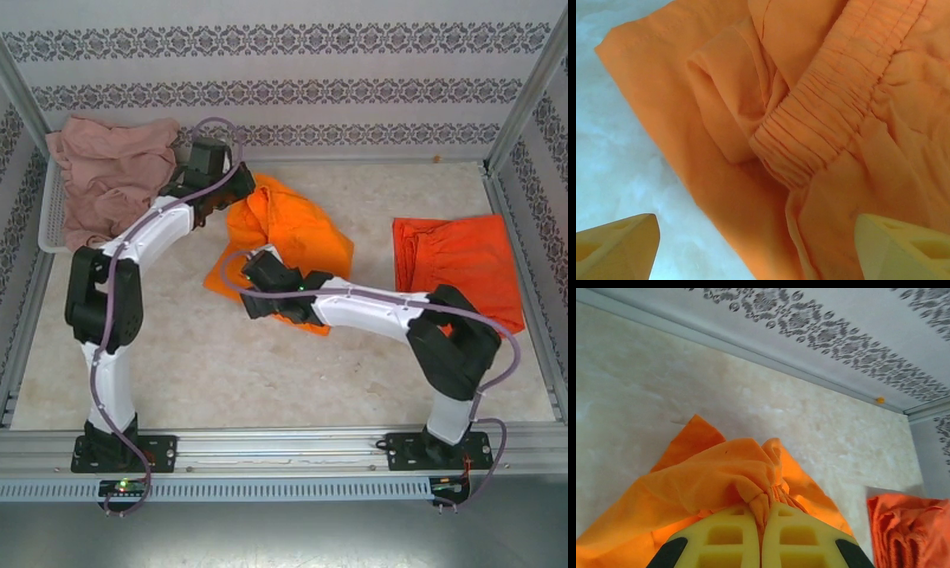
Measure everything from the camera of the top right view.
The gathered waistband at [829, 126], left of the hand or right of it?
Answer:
right
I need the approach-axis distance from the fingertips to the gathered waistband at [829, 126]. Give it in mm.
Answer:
54
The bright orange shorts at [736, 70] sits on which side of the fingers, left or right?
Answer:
left
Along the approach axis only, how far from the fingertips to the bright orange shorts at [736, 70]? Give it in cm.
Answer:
8.5
